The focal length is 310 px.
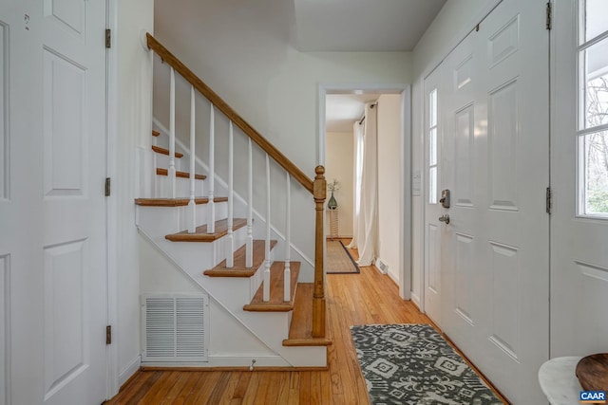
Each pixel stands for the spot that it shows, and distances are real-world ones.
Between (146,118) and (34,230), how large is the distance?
1.00m

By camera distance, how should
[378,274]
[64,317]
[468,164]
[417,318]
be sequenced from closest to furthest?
[64,317]
[468,164]
[417,318]
[378,274]

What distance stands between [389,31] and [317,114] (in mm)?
903

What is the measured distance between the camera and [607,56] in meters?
1.02

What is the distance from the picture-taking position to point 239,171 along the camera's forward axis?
291cm

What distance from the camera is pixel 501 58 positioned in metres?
1.59

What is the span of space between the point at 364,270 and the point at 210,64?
3128 mm

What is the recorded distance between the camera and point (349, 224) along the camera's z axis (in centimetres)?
725

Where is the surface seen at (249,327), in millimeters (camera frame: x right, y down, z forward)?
(-325, 746, 1831)

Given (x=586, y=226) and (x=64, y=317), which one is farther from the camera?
(x=64, y=317)

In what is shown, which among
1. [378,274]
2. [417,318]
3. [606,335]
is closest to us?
[606,335]

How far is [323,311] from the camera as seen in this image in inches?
72.7

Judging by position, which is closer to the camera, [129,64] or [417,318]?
[129,64]

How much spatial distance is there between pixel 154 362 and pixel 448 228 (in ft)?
6.88

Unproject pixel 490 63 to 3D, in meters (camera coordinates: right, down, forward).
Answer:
(1.02, -0.76, 1.68)

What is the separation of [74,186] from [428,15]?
2634mm

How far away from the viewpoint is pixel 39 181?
1163 millimetres

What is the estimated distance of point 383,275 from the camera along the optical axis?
3.97 metres

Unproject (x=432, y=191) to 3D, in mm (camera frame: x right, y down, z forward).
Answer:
(1055, -93, 2521)

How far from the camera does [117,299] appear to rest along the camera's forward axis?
1.60 metres

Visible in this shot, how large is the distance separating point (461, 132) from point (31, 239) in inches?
89.8

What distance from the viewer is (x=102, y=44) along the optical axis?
5.04ft

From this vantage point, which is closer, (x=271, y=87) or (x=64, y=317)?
(x=64, y=317)
